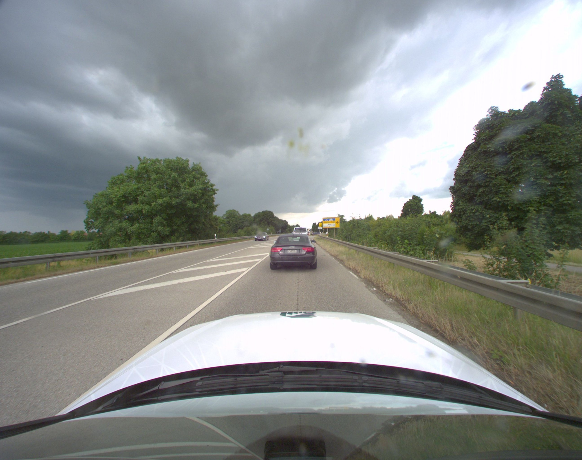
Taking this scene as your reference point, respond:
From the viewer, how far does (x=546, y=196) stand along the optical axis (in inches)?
302

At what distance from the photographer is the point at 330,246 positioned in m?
17.1

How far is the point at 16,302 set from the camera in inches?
188

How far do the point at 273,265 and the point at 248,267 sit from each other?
145 centimetres

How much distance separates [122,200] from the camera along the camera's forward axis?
19.6 m

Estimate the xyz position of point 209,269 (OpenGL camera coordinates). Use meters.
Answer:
(-3.50, -1.63, -8.87)

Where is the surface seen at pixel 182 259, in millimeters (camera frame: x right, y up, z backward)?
(-6340, -1696, -12277)

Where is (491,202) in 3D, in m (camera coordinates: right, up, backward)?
(8.06, 1.08, -8.94)

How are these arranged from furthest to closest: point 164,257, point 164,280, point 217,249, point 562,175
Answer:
point 217,249 → point 164,257 → point 562,175 → point 164,280

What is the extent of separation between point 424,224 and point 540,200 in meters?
20.0

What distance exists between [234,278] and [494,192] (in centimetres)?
1059

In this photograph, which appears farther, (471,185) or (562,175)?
(471,185)

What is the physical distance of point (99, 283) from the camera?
21.5 ft

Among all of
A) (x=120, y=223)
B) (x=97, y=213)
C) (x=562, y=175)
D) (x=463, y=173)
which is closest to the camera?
(x=562, y=175)

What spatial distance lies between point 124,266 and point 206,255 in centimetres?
435

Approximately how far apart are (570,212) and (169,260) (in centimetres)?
1677

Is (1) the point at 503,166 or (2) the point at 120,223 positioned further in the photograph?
(2) the point at 120,223

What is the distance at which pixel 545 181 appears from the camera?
771cm

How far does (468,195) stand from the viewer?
31.8 feet

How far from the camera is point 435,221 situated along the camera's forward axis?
87.3 ft

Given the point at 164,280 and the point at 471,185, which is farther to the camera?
the point at 471,185

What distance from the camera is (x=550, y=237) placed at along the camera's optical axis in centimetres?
766

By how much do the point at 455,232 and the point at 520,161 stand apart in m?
4.02
